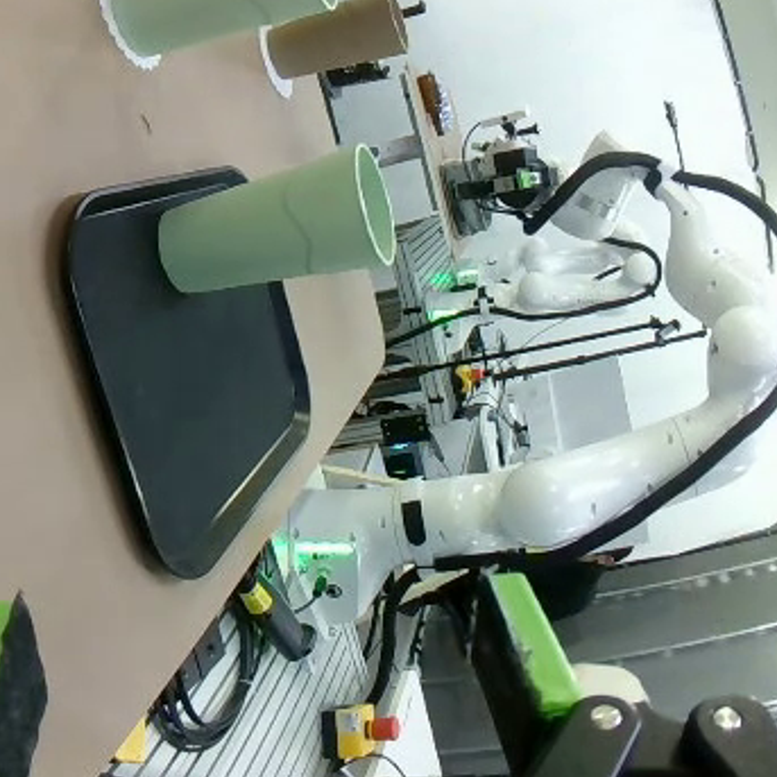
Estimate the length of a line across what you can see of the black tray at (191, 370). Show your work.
Real span ≈ 26.4 cm
Edges: (137, 184), (247, 520)
Apparent span = √((247 − 137)² + (520 − 184)²) = 354 px
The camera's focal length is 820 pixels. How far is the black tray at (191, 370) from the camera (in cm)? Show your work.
Depth = focal length × real span ÷ apparent span = 820 × 26.4 ÷ 354 = 61.2 cm
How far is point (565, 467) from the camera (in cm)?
93.4
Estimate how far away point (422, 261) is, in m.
2.72
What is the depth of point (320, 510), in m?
1.08
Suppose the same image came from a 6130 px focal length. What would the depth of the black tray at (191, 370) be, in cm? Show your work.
Depth = focal length × real span ÷ apparent span = 6130 × 26.4 ÷ 354 = 457.2 cm
